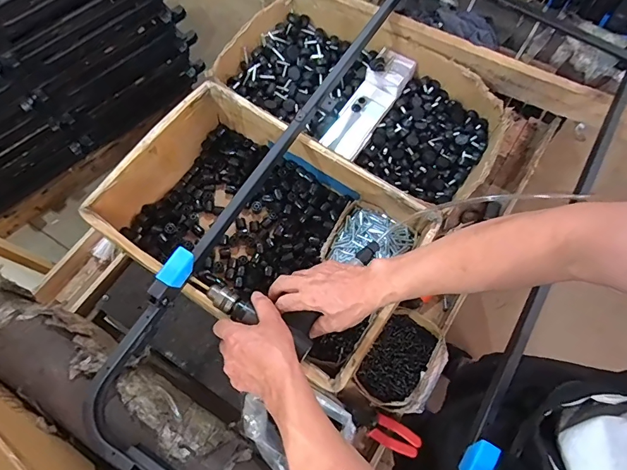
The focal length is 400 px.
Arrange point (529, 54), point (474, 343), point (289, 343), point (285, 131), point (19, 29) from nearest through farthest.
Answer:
1. point (289, 343)
2. point (285, 131)
3. point (529, 54)
4. point (19, 29)
5. point (474, 343)

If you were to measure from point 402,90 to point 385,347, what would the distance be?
0.552m

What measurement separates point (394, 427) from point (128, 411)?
44.8 cm

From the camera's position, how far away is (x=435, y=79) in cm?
89.6

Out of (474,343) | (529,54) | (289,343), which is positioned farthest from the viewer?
(474,343)

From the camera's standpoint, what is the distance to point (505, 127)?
0.773m

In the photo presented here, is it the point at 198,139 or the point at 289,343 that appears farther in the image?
the point at 198,139

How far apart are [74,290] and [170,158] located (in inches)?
13.72

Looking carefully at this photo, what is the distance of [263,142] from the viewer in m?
0.857

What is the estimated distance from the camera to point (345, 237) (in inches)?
31.27

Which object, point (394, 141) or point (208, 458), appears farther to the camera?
point (394, 141)

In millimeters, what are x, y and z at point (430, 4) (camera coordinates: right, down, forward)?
(258, -507, 880)

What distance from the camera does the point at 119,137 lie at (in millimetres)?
1581

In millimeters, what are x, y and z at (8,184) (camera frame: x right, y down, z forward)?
(-1085, -181, 1477)

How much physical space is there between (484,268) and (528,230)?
2.62 inches

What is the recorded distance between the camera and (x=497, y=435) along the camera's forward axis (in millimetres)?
597

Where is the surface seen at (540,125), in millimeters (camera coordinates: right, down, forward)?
(586, -283, 1020)

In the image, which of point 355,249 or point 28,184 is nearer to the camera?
point 355,249

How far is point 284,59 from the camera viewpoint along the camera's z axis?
3.156 ft

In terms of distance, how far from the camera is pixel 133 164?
72.5 cm

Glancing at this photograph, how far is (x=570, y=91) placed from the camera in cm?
79.6

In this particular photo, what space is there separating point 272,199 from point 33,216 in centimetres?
123.5

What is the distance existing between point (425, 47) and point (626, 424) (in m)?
0.789
